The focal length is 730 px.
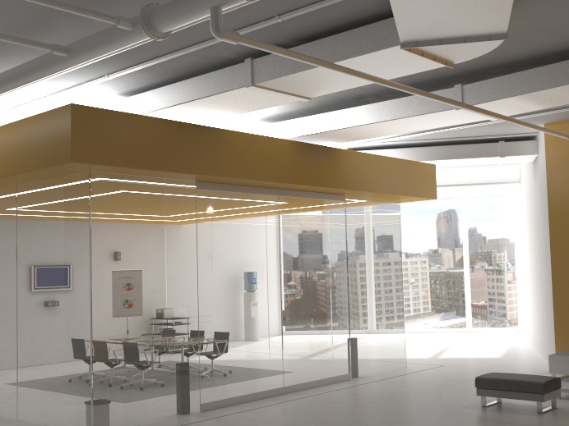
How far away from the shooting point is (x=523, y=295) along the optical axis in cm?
1892

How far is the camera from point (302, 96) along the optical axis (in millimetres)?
9062

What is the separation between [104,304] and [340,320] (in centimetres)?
475

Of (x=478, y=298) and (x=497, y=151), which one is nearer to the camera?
(x=497, y=151)

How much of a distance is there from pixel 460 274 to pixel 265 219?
11.2 meters

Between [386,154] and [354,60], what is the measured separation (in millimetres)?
7589

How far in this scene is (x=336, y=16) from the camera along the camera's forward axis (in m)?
7.38

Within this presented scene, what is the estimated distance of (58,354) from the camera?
380 inches

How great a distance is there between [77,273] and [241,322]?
2697mm

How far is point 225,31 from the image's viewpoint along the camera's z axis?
563cm

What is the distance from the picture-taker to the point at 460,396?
10.7 m

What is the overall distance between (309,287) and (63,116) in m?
5.16

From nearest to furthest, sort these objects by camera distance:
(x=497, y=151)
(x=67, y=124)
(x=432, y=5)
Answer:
(x=432, y=5) → (x=67, y=124) → (x=497, y=151)

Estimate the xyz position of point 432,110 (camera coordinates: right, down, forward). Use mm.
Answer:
(1999, -1384, 9748)

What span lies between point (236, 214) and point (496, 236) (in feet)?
39.7

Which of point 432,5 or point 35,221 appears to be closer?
point 432,5

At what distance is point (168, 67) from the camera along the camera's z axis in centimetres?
910

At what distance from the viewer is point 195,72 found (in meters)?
9.34

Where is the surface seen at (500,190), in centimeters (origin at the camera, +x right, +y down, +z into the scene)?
(631, -65, 2106)

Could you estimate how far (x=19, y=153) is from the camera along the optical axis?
9.46 m

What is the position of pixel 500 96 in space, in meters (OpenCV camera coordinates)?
(2.72, -1.47, 9.07)

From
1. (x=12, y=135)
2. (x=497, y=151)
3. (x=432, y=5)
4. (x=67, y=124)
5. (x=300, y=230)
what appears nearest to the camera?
(x=432, y=5)

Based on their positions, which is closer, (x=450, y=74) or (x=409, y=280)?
(x=450, y=74)
